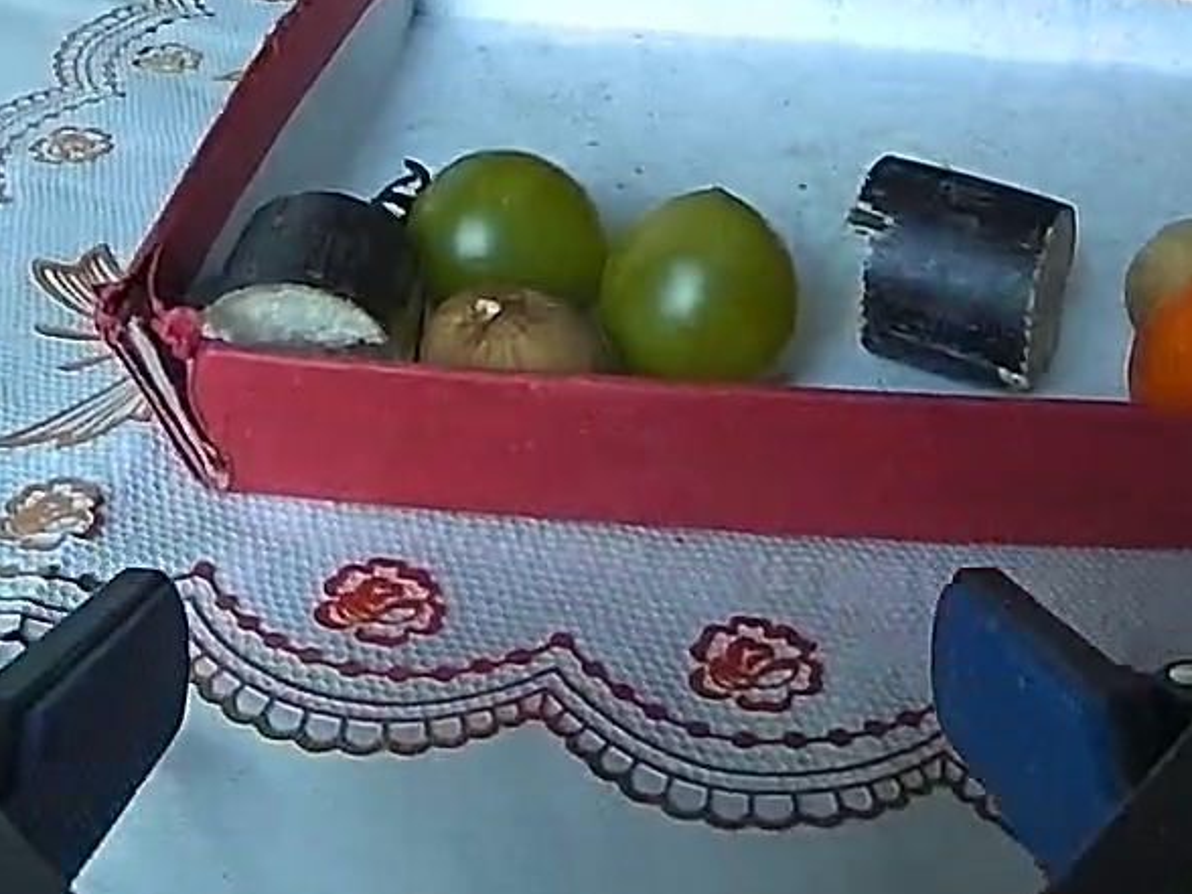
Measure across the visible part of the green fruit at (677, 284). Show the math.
Physical size ≈ 3.0 cm
Opposite edges: (603, 284), (795, 284)
Size in pixels = 795 - 603 = 192 px
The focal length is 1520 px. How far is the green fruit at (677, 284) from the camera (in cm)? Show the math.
Depth = focal length * physical size / size in pixels = 1520 * 3.0 / 192 = 23.8 cm
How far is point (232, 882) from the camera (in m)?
0.162
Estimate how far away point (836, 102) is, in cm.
34.0
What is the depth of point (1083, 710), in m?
0.101
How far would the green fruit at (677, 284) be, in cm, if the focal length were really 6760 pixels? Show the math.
Depth = focal length * physical size / size in pixels = 6760 * 3.0 / 192 = 105.6 cm
